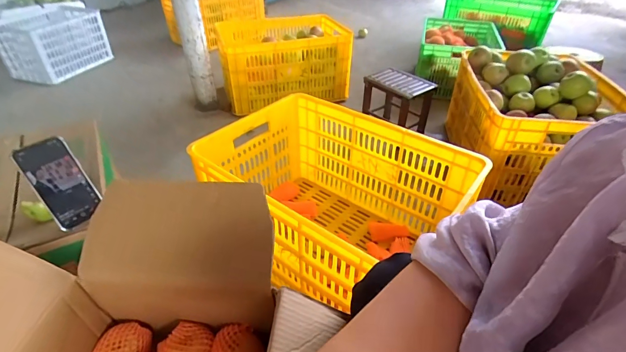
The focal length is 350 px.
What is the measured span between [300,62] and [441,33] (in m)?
1.08

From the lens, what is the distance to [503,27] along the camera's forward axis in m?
2.30

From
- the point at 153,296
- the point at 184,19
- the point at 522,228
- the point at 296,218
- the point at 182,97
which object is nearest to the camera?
the point at 522,228

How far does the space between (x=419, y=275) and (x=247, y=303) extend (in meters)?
0.29

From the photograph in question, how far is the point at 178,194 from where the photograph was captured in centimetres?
52.6

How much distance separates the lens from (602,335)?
0.614 ft

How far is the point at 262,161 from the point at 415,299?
798mm

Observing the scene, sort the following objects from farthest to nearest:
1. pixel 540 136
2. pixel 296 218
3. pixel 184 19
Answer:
1. pixel 184 19
2. pixel 540 136
3. pixel 296 218

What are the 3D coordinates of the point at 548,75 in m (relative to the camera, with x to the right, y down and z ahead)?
(0.843, -0.360, 1.234)

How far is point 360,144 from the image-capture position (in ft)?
3.33

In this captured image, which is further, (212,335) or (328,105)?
(328,105)

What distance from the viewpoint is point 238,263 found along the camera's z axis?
19.55 inches

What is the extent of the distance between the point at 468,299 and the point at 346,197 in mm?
863

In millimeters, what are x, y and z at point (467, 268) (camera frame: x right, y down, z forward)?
(136, 81, 304)

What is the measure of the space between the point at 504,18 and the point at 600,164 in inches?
103.30

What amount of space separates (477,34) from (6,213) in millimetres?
2544

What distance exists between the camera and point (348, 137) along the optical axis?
103.5cm

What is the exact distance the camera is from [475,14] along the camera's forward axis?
2463 millimetres

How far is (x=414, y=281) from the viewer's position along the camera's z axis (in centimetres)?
32.0

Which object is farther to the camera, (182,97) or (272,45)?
(182,97)

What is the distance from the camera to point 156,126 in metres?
1.55

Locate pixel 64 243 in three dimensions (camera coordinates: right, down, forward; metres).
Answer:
(-0.400, 0.109, 0.558)

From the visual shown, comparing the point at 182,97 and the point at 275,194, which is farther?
the point at 182,97
